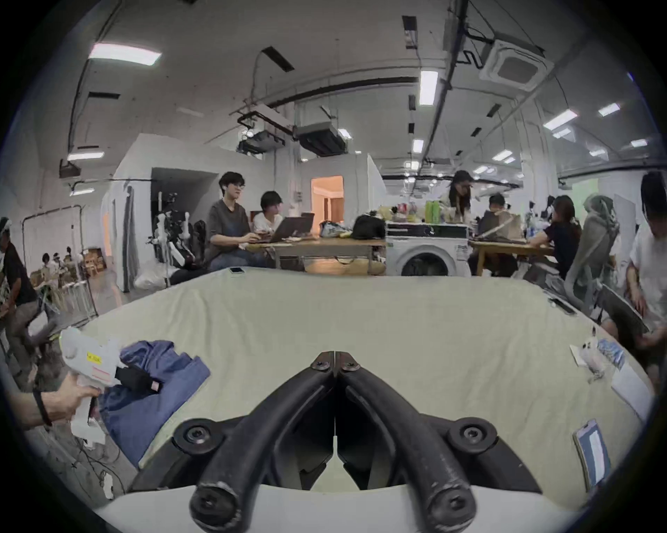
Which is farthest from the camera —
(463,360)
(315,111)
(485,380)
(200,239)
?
(315,111)

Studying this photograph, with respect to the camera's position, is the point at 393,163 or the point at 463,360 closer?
the point at 463,360

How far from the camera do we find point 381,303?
70.4 centimetres

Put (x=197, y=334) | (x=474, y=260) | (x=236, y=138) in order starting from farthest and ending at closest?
(x=236, y=138) > (x=474, y=260) > (x=197, y=334)

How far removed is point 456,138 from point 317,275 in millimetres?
9290

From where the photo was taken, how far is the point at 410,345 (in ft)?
1.423

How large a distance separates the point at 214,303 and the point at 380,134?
881.4 centimetres

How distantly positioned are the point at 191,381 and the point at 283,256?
1431mm

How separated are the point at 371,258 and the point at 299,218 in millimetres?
624

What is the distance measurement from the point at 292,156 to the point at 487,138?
25.550 ft

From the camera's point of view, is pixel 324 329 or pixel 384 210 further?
pixel 384 210

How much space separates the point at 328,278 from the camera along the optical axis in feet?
3.480

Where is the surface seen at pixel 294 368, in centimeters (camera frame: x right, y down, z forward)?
(-8.3, 21.5, 37.8)

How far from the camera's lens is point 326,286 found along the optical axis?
0.927 m

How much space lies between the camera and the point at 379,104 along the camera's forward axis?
5403mm

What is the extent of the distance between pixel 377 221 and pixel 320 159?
583.5cm

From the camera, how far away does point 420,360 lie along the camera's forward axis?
376 millimetres

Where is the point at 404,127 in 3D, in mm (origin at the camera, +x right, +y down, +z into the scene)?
(2876, -5677, 6462)

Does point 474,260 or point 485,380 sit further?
point 474,260

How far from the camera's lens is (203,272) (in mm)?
2587

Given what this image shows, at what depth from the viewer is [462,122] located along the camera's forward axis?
5472mm

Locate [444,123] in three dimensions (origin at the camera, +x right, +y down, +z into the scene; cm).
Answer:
(453.5, -585.4, 590.2)

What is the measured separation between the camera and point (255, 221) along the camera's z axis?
185.7 cm
